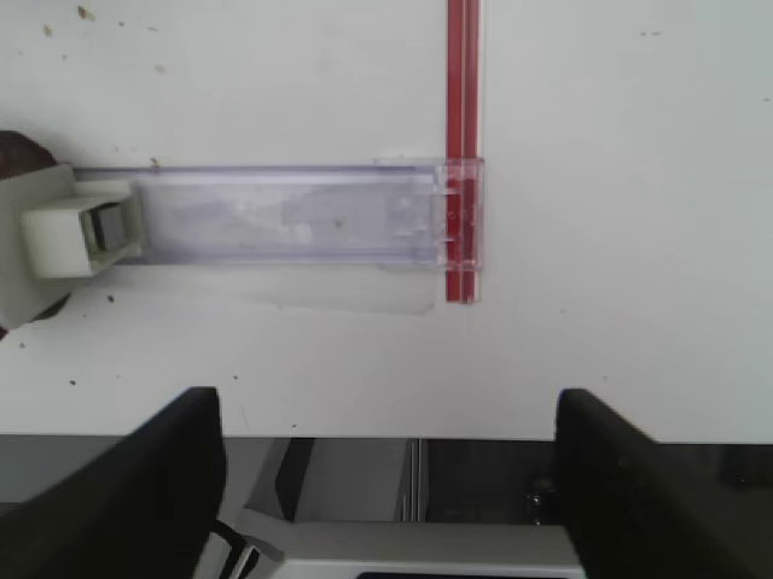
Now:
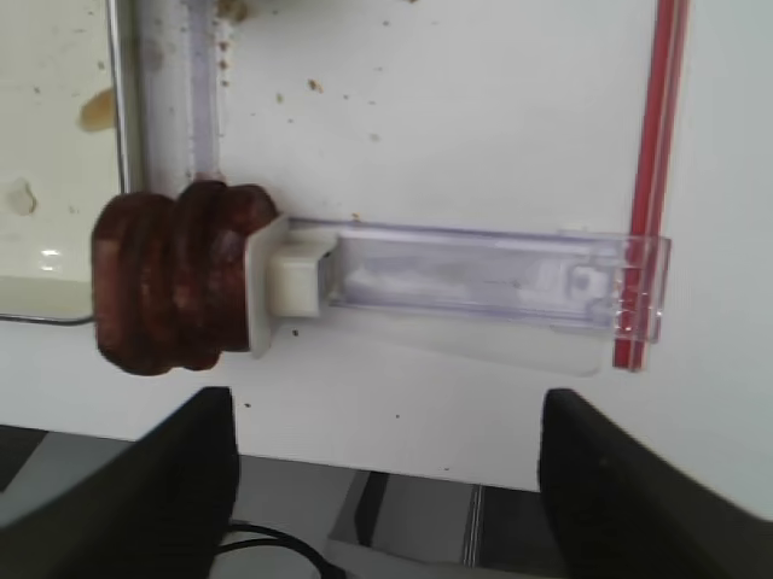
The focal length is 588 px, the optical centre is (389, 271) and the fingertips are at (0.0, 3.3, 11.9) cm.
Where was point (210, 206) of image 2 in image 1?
out of view
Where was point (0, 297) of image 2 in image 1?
out of view
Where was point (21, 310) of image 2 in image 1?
out of view
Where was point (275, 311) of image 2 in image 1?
[37, 274]
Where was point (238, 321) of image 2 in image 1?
out of view
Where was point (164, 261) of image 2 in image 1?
out of view
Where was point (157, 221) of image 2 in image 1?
out of view
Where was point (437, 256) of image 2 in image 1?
[250, 199]
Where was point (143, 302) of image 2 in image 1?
out of view
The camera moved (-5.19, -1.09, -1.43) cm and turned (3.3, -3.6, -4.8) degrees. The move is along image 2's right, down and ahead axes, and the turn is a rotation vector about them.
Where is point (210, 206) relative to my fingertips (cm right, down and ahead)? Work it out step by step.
In image 1: out of view, so can't triangulate
Depth by eye ≈ 18.0 cm
Right of the camera = (x − centre x) × depth / focal length = (210 − 389) × 18.0 / 588 = -5.5 cm
Down from the camera = (y − centre y) × depth / focal length = (206 − 271) × 18.0 / 588 = -2.0 cm
From the fingertips = (right, down, depth) − fingertips = (-5.5, -2.0, 18.0) − (0.0, 3.3, 11.9) = (-5.5, -5.3, 6.1) cm
Between the fingers? no
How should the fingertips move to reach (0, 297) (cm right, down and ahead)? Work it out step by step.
In image 1: out of view, so can't triangulate
Depth by eye ≈ 23.4 cm
Right of the camera ≈ -15.3 cm
Down from the camera ≈ 1.0 cm
From the fingertips = (right, down, depth) − fingertips = (-15.3, 1.0, 23.4) − (0.0, 3.3, 11.9) = (-15.3, -2.3, 11.5) cm
Between the fingers? no
